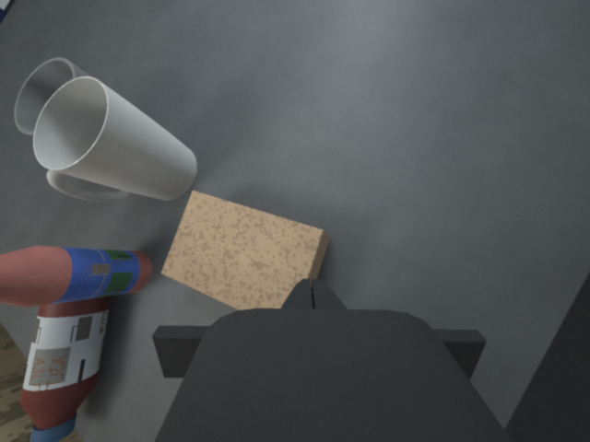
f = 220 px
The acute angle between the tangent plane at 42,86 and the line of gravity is 1°.
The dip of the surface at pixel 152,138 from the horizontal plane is 88°.
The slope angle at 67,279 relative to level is 89°.
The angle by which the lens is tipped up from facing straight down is 18°.
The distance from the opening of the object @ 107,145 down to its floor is 10.1 cm.
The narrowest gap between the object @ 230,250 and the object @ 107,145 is 4.3 cm.
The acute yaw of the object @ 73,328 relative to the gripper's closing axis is 89°.
